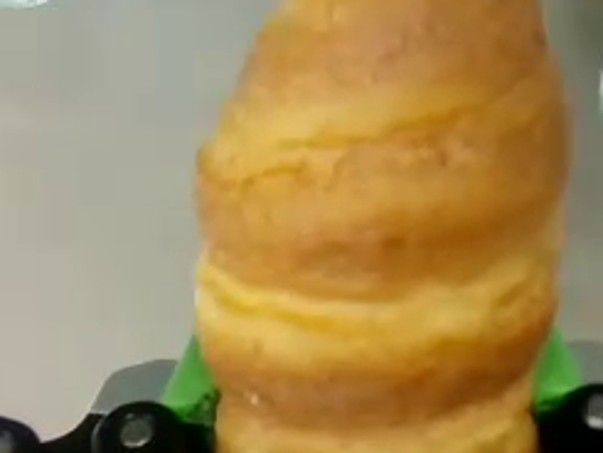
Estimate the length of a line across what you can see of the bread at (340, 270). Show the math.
Physical span ≈ 4.2 cm
Edge pixels: (198, 270), (555, 270)
Span in the image = 555 − 198 = 357 px
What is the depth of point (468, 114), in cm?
9.4
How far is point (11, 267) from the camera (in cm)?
38.4
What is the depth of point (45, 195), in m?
0.368
